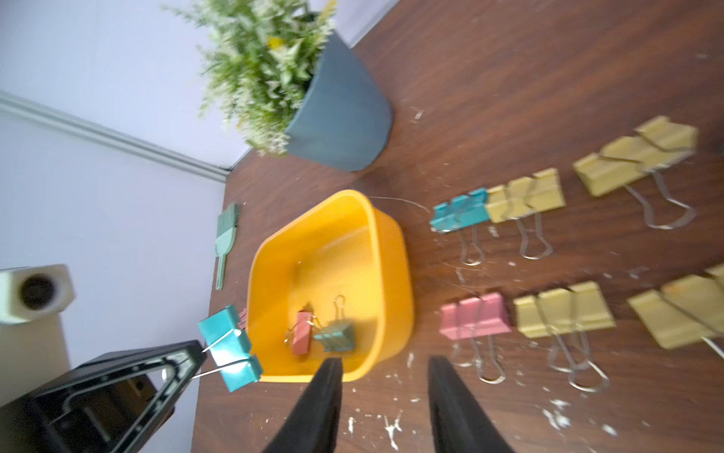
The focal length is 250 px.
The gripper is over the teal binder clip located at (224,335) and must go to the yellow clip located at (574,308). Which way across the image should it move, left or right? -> right
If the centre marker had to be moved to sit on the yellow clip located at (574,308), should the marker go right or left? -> right
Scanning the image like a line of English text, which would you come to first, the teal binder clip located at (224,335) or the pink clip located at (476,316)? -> the teal binder clip
